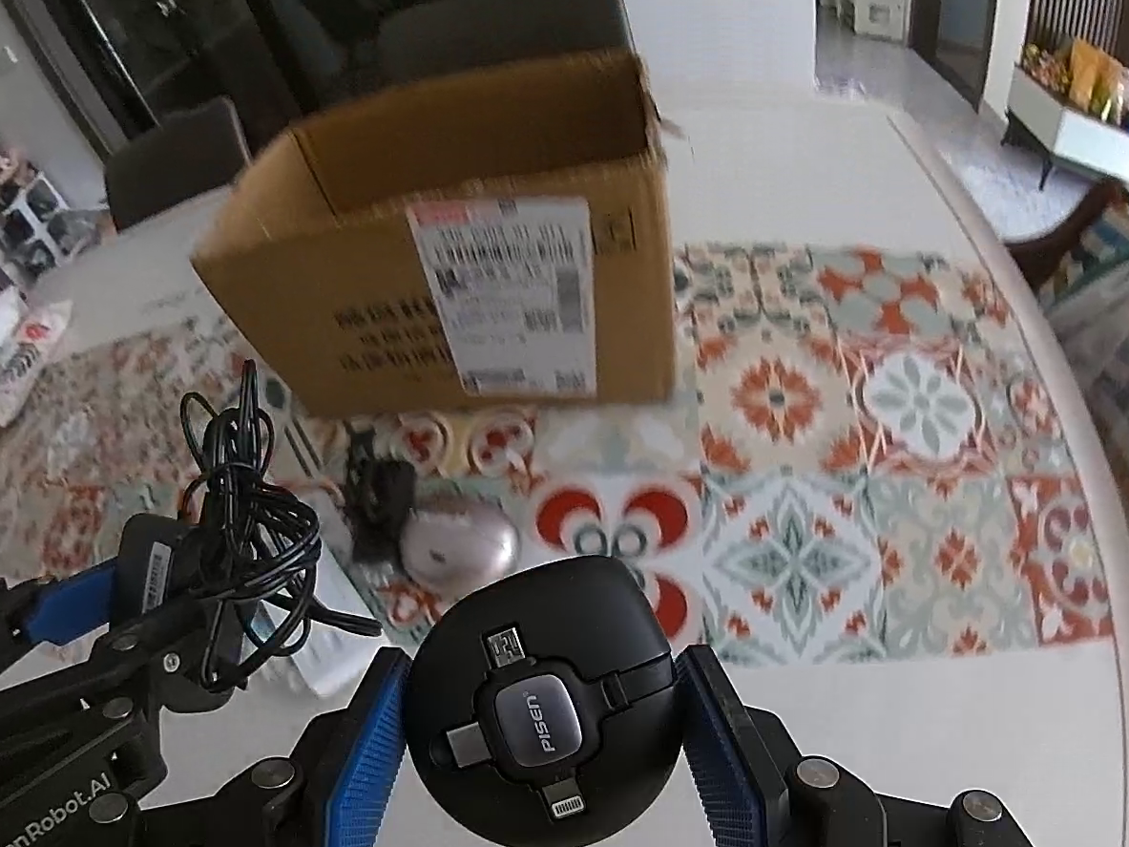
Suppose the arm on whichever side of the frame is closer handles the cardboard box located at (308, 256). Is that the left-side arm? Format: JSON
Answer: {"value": "yes"}
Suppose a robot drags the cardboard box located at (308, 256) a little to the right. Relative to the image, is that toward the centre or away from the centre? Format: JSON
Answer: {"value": "toward the centre"}
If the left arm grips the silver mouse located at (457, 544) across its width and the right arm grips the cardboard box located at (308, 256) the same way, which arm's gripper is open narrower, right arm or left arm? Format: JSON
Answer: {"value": "left arm"}
